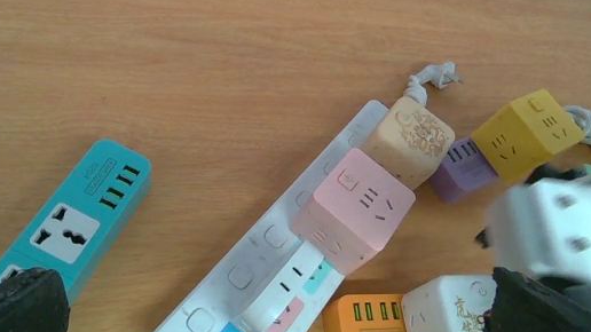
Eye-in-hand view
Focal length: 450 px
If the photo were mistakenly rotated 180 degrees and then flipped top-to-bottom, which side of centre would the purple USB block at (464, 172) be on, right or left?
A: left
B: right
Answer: A
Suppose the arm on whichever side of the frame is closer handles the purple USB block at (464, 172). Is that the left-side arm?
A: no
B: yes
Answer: A
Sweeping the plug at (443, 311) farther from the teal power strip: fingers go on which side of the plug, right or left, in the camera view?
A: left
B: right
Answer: A
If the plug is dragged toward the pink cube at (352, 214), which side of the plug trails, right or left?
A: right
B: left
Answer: A
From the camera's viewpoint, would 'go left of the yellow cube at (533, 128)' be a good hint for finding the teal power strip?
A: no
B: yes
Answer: B
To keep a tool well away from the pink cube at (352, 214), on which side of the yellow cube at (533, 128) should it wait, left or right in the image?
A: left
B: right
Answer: B
